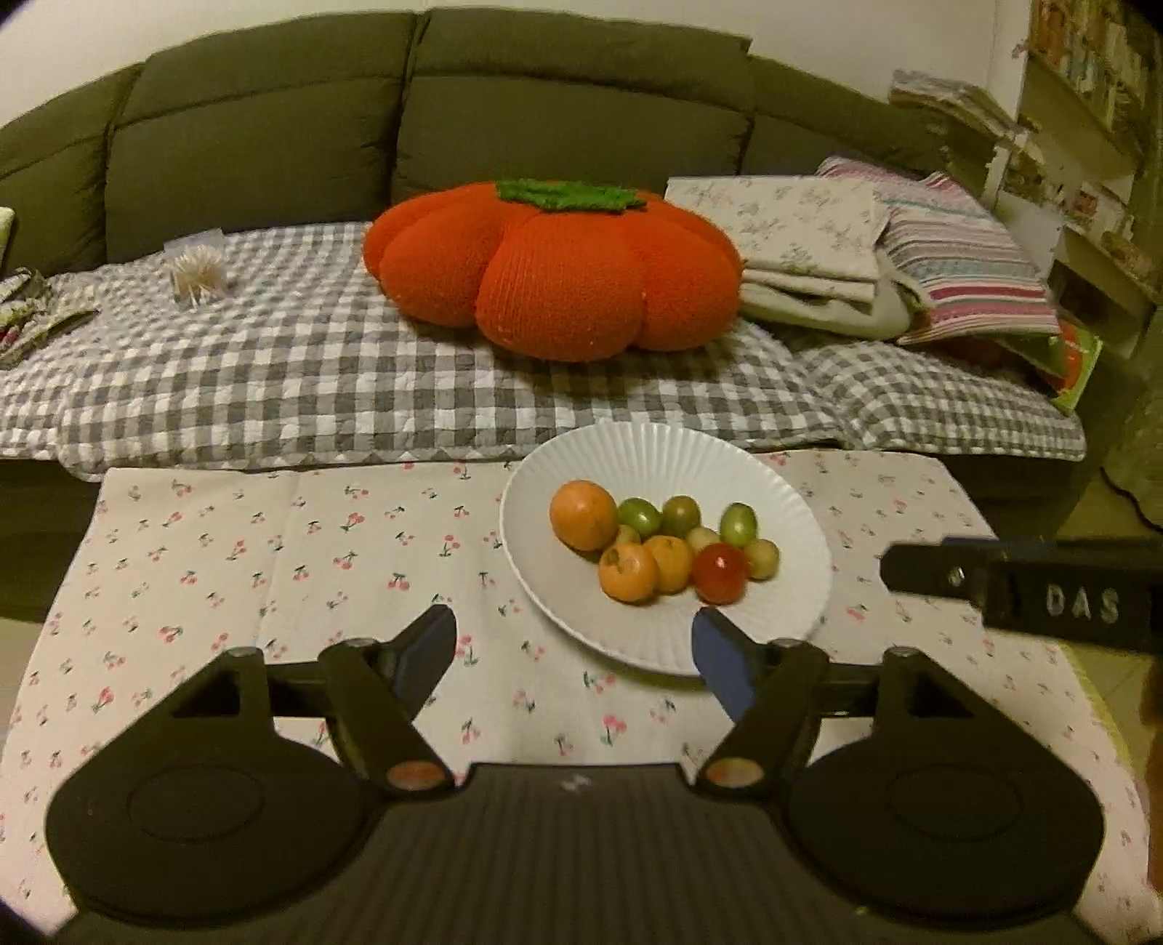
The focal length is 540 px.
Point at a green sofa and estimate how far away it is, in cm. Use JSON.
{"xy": [290, 131], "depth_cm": 64.7}
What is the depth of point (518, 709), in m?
0.27
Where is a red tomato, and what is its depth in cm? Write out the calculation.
Position in the image: (719, 573)
Edges: (690, 573), (747, 573)
Apparent span = 747 − 690 = 57 px
Physical span ≈ 3.5 cm
Distance = focal length × physical span / apparent span = 540 × 3.5 / 57 = 33.2 cm
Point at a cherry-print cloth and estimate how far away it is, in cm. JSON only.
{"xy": [290, 552], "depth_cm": 33.0}
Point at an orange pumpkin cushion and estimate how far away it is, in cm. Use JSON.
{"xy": [560, 268], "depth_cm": 38.3}
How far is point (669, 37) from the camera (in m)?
0.70
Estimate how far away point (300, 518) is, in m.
0.35
